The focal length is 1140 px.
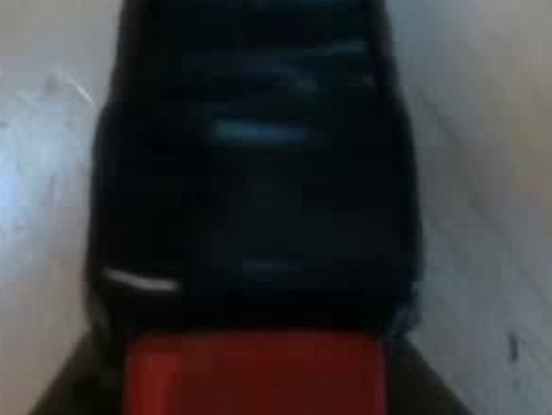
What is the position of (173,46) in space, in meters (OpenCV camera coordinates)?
(-0.009, -0.014, 0.097)

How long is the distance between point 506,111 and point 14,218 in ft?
0.227

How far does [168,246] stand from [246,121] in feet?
0.042

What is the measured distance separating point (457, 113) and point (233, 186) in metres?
0.075

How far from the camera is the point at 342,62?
0.098 meters

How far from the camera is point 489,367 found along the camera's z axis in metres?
0.161

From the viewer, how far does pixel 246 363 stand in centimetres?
8.8

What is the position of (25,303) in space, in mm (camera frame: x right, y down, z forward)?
(-33, 13, 150)

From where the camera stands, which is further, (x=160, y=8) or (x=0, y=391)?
(x=0, y=391)

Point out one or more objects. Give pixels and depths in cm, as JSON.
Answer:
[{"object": "glossy black handle", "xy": [260, 72], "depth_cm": 9.7}]

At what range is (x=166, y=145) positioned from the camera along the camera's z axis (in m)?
0.094

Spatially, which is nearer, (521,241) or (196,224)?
(196,224)

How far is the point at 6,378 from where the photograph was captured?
15.0 centimetres

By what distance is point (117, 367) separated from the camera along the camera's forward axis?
9.3 cm

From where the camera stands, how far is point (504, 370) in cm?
16.1

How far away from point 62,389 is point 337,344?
0.023 meters

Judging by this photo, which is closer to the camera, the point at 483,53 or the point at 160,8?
the point at 160,8

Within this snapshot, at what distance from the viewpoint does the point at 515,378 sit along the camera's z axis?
162mm
